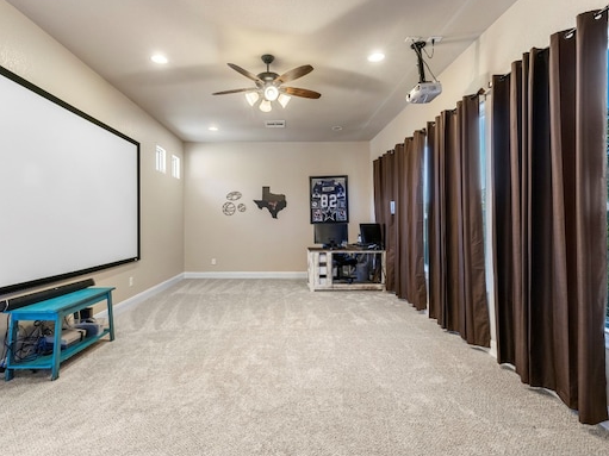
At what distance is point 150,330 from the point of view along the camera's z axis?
3469 millimetres

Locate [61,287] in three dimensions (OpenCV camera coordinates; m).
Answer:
(-2.22, 0.54, 2.77)

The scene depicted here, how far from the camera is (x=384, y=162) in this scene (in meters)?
5.84

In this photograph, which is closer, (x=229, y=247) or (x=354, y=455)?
(x=354, y=455)

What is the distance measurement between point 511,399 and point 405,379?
0.66m

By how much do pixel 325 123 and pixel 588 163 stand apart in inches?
166

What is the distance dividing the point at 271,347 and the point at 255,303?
5.76 ft

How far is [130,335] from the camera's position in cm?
331

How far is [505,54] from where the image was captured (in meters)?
2.77

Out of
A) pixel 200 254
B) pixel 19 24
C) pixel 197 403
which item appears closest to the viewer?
pixel 197 403

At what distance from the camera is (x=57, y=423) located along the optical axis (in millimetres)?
1819

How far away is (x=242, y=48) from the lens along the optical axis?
310cm

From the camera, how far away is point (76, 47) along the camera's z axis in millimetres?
2986

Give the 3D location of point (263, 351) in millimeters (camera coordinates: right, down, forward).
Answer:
(-385, 1133, 2939)

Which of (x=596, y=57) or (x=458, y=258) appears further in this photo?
(x=458, y=258)

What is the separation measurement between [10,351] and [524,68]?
4.28m

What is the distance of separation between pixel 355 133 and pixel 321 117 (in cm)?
134

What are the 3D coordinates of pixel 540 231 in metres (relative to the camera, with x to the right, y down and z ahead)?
(1.59, 0.02, 2.31)

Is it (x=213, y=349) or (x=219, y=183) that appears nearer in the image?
(x=213, y=349)

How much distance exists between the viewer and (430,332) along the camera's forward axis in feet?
11.6

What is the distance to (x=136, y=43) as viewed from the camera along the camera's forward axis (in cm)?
296

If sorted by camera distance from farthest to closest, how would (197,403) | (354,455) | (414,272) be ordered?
1. (414,272)
2. (197,403)
3. (354,455)

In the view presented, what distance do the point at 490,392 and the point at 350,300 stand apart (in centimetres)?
270
